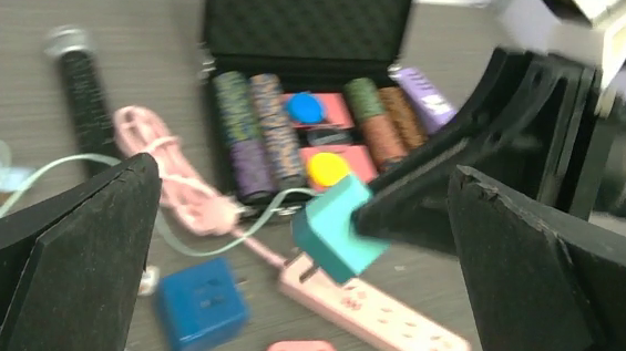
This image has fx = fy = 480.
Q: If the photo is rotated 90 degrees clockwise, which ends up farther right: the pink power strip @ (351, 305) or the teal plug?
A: the teal plug
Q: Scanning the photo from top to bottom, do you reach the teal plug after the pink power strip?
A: no
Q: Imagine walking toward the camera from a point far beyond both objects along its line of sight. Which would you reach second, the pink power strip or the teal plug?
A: the teal plug
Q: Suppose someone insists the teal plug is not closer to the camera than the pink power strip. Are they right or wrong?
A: wrong
